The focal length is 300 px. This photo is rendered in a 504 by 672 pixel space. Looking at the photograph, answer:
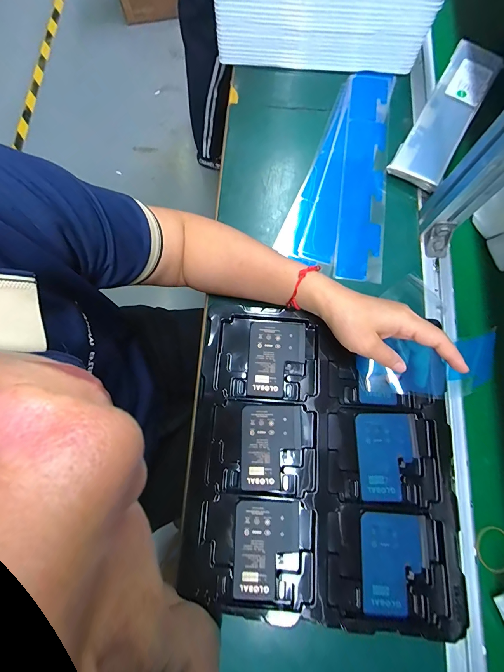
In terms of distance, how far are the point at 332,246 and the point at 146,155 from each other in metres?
1.277

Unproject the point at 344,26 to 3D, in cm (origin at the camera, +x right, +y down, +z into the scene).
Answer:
(14.1, -47.1, 45.8)

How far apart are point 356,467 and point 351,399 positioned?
0.237ft

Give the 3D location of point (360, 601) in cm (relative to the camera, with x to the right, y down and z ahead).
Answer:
(10.7, 26.3, 29.8)

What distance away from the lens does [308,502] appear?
31.9 centimetres

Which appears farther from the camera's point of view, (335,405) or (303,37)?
(303,37)

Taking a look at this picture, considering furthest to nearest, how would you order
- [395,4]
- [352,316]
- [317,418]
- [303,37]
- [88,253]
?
1. [303,37]
2. [395,4]
3. [317,418]
4. [352,316]
5. [88,253]

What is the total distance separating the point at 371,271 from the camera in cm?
42.6

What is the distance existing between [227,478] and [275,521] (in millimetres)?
66

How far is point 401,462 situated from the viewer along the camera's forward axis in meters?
0.328

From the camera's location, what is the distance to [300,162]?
0.467m

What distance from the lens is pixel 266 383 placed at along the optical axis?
35.1 cm

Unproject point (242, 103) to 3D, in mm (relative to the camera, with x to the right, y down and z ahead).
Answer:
(-16, -381, 493)

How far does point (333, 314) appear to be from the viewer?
0.310 metres

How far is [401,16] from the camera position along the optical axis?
1.430 feet

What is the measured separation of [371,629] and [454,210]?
0.476 metres

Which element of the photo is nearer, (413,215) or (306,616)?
(306,616)

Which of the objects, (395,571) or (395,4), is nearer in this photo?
(395,571)

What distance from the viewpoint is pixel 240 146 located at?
47.3 centimetres

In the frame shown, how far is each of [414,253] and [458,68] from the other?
12.58 inches

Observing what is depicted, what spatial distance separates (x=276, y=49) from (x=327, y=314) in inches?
19.07

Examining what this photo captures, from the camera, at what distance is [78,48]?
4.727ft

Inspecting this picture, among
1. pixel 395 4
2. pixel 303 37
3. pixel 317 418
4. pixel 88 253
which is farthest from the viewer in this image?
pixel 303 37
